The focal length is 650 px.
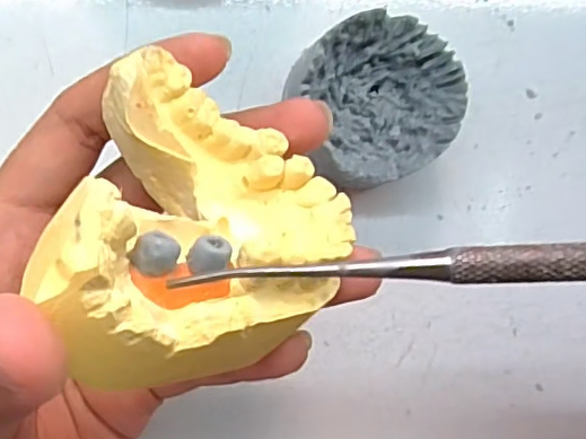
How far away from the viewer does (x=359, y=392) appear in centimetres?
22.8

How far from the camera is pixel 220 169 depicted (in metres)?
0.144

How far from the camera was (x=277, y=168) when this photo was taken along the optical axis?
14.0cm

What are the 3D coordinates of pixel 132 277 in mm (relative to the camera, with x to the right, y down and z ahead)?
(-27, 10, 106)

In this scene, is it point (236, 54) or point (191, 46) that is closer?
point (191, 46)

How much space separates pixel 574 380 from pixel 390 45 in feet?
0.452

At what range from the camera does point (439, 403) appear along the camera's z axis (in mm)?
237

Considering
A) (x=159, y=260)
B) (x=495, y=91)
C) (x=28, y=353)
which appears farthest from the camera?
(x=495, y=91)

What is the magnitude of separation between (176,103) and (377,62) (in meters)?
0.098

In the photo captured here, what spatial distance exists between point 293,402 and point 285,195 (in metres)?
0.104

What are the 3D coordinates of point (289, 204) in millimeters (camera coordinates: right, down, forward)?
(-1, -3, 142)

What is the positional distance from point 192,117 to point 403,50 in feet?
0.319

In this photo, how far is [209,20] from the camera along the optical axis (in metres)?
0.216

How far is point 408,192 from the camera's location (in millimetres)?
233

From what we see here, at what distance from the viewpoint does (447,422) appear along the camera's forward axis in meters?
0.237

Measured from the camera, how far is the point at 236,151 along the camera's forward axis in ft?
0.466

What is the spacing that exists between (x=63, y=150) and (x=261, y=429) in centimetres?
11.9

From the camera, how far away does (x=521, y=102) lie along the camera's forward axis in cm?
24.4

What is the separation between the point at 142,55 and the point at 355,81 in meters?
0.099

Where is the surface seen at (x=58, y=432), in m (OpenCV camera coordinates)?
(-0.061, 0.055, 0.162)

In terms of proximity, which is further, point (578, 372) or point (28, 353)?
point (578, 372)

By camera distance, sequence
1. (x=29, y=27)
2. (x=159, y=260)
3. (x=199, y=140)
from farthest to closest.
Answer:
(x=29, y=27), (x=199, y=140), (x=159, y=260)

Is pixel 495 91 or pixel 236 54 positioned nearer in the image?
pixel 236 54
